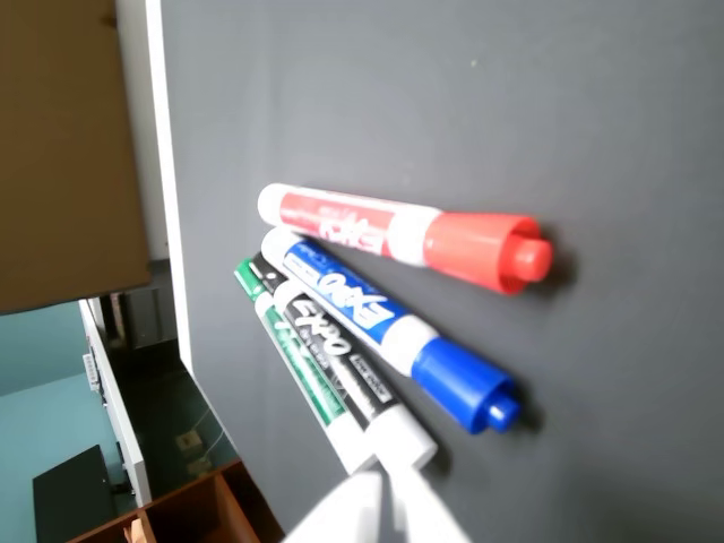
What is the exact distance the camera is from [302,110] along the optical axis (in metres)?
0.15

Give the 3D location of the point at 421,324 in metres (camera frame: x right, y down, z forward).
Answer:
(0.017, 0.013, 0.111)

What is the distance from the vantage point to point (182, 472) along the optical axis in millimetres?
1349

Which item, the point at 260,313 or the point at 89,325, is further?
the point at 89,325

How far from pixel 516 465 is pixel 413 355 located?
0.04 m

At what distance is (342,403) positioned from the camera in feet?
0.45

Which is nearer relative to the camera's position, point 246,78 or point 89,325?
point 246,78

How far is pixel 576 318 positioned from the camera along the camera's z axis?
82 mm

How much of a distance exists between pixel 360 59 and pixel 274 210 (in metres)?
0.06

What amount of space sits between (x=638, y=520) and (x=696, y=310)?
0.05m

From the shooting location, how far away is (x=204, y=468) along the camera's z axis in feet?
4.49

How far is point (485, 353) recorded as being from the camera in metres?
0.10

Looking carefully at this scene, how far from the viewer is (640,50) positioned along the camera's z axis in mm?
64

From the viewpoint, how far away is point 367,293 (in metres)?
0.12

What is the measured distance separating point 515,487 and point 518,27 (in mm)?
109

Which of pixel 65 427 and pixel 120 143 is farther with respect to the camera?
pixel 65 427

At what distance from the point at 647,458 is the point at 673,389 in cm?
1.6

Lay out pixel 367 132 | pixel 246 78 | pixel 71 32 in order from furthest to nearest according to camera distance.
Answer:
pixel 71 32, pixel 246 78, pixel 367 132

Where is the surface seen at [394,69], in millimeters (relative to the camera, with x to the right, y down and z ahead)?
(9, -57, 108)

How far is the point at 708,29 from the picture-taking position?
0.06m

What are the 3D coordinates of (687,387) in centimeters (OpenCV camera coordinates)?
(5.7, 1.9, 6.8)

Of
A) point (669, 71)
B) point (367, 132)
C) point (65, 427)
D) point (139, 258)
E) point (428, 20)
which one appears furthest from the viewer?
point (65, 427)

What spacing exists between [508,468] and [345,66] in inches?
4.99
